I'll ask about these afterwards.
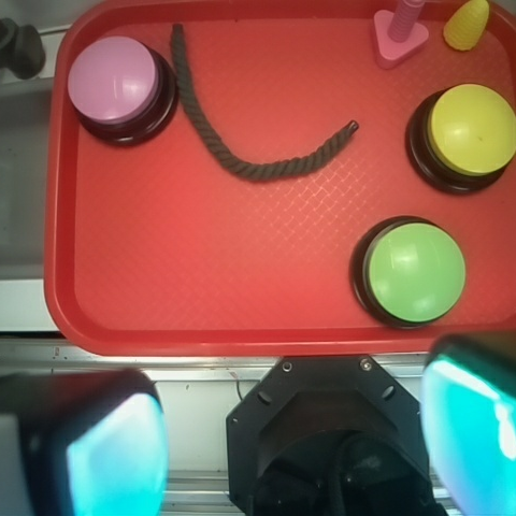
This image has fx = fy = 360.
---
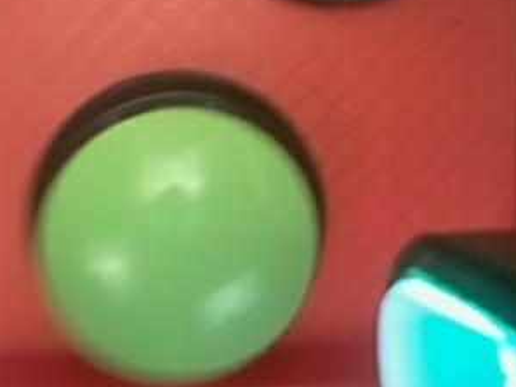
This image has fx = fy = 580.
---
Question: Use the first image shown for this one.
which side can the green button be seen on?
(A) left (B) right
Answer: B

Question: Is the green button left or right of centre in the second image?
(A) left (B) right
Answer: A

